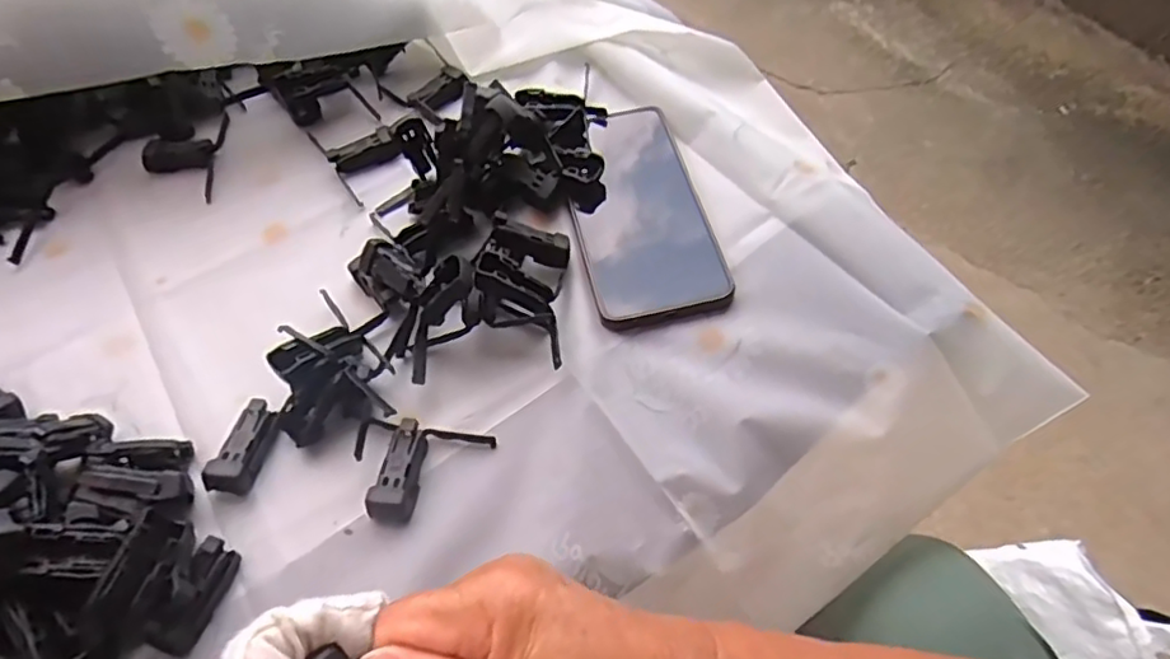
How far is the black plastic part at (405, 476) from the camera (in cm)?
34.9
